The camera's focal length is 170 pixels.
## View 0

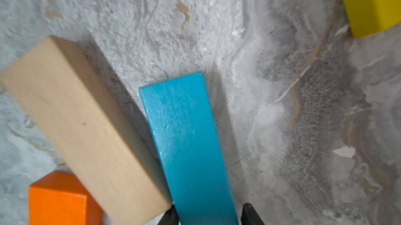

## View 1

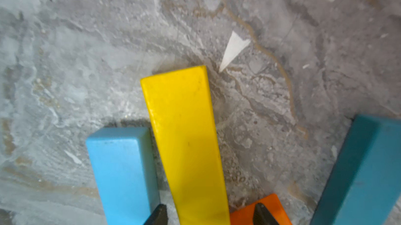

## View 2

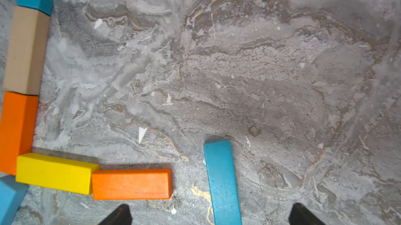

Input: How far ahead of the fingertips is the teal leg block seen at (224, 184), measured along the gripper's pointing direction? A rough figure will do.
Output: 69 mm
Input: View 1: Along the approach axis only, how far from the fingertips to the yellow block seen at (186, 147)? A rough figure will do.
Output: 5 mm
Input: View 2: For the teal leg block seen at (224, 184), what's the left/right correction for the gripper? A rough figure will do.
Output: 12 mm to the right
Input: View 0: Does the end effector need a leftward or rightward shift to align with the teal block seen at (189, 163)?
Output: left
